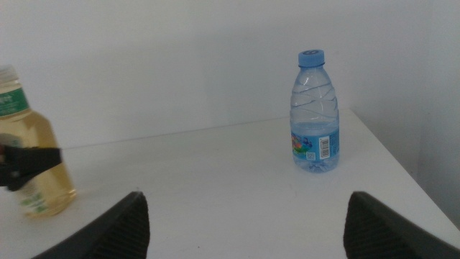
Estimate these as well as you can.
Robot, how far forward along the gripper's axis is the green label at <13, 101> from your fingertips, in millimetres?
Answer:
284 millimetres
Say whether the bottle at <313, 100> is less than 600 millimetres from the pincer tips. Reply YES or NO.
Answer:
YES
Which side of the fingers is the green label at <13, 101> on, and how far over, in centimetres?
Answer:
Left: 27 centimetres
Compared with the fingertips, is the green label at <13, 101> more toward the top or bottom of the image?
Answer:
Top
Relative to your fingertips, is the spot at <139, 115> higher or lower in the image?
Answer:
Higher
